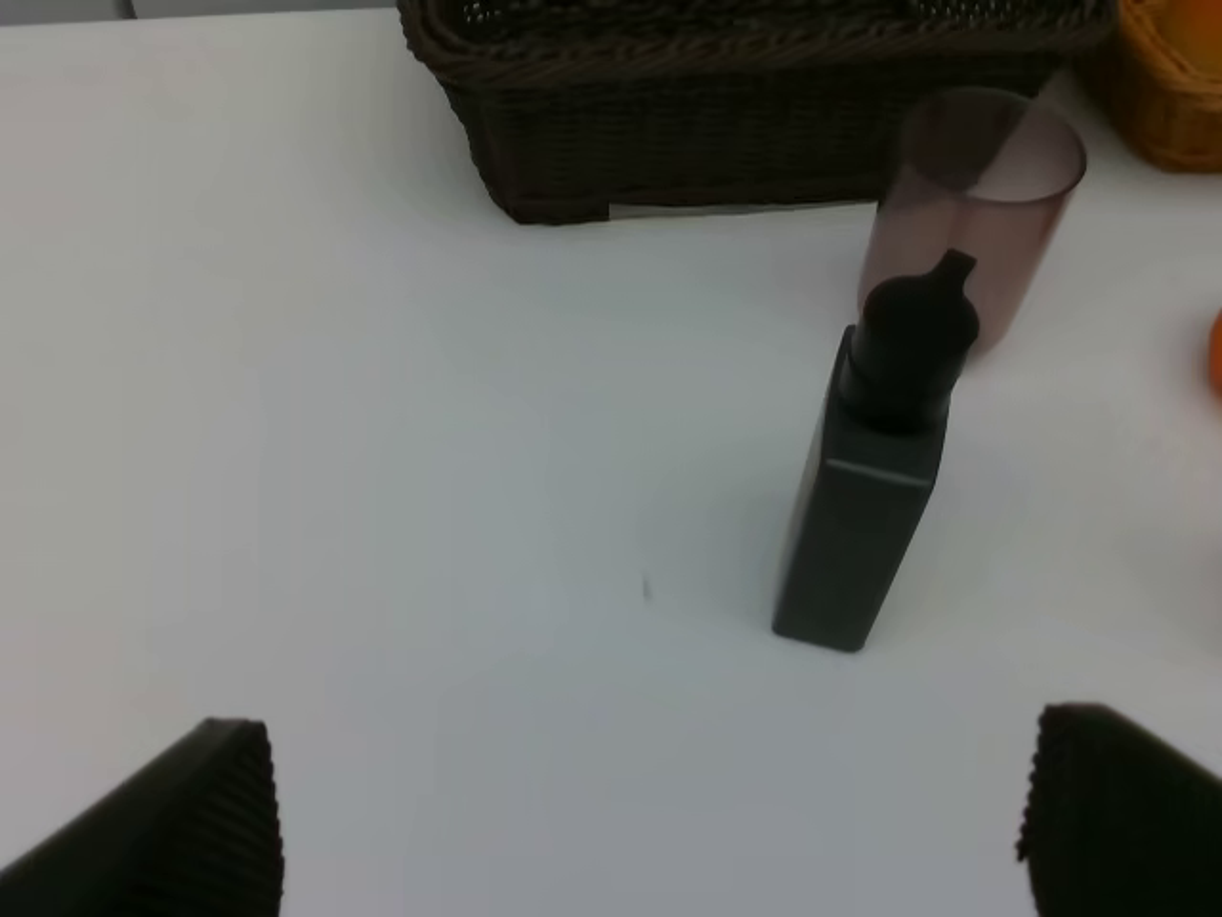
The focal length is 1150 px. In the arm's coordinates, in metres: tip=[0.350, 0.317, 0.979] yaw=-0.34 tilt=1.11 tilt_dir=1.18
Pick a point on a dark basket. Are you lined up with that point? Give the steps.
Dark basket: pixel (592, 106)
Spot straight below the gripper: below the picture
Offset right in the picture: about 0.004 m
Offset up in the picture: about 0.357 m
Picture right, in the arm's axes = (cos(yaw), sin(yaw)) = (cos(-0.34), sin(-0.34)) = (0.943, -0.333)
Picture up, in the arm's axes = (-sin(yaw), cos(yaw)) = (0.333, 0.943)
Move = offset right * picture right + offset up * picture up = 0.004 * (0.943, -0.333) + 0.357 * (0.333, 0.943) = (0.123, 0.335) m
Goal = tip + move = (0.350, 0.317) + (0.123, 0.335) = (0.473, 0.652) m
Distance to move = sqrt(0.123^2 + 0.335^2) = 0.357 m
Lined up (within 0.02 m)? 0.357 >= 0.02, so no
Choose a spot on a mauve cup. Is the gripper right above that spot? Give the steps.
Mauve cup: pixel (990, 170)
Spot straight below the gripper: below the picture
Offset right in the picture: about 0.163 m
Offset up in the picture: about 0.332 m
Picture right, in the arm's axes = (cos(yaw), sin(yaw)) = (cos(-0.34), sin(-0.34)) = (0.943, -0.333)
Picture up, in the arm's axes = (-sin(yaw), cos(yaw)) = (0.333, 0.943)
Move = offset right * picture right + offset up * picture up = 0.163 * (0.943, -0.333) + 0.332 * (0.333, 0.943) = (0.264, 0.259) m
Goal = tip + move = (0.350, 0.317) + (0.264, 0.259) = (0.614, 0.576) m
Distance to move = sqrt(0.264^2 + 0.259^2) = 0.370 m
Lined up (within 0.02 m)? 0.370 >= 0.02, so no
